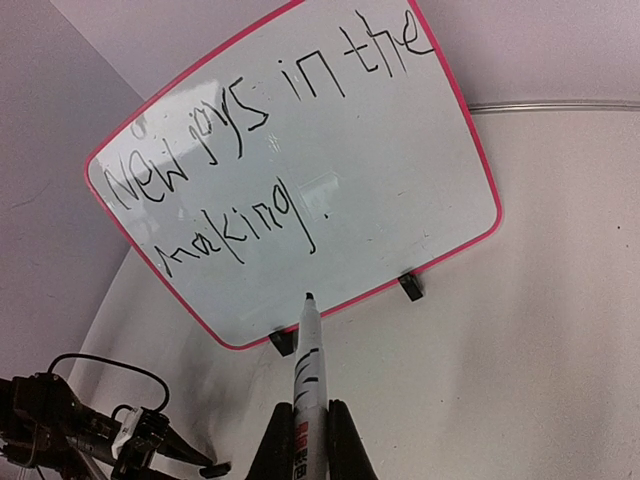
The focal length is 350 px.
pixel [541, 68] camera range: 37 centimeters
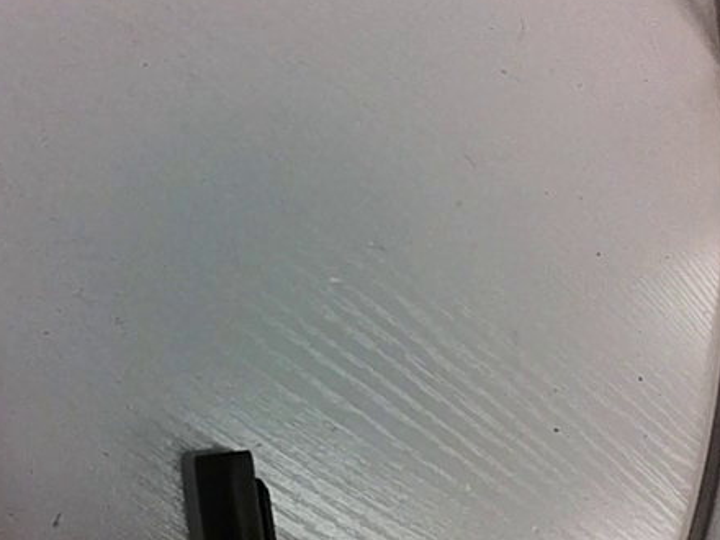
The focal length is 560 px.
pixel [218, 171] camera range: 12 centimeters
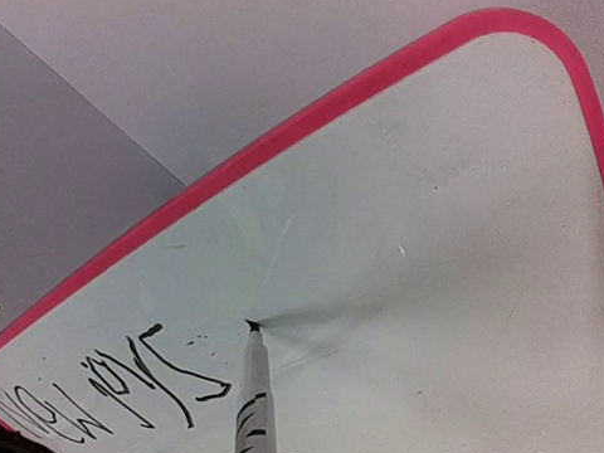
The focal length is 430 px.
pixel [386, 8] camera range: 35 centimeters
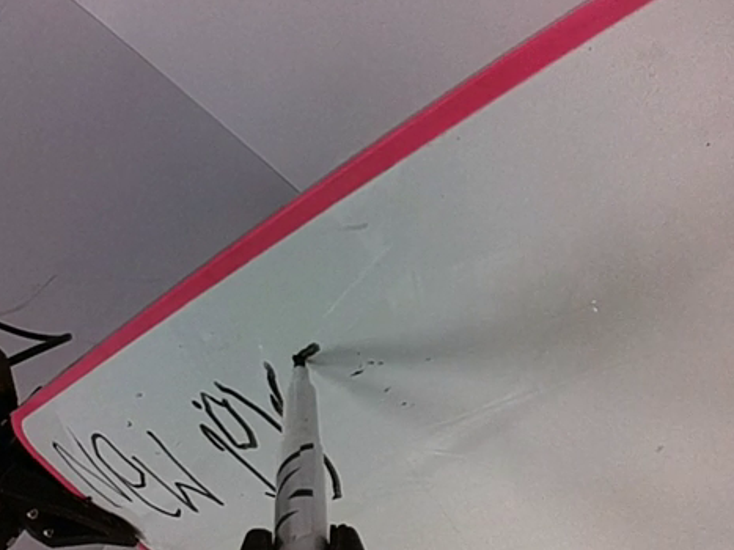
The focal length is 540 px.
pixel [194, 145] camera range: 76 centimeters
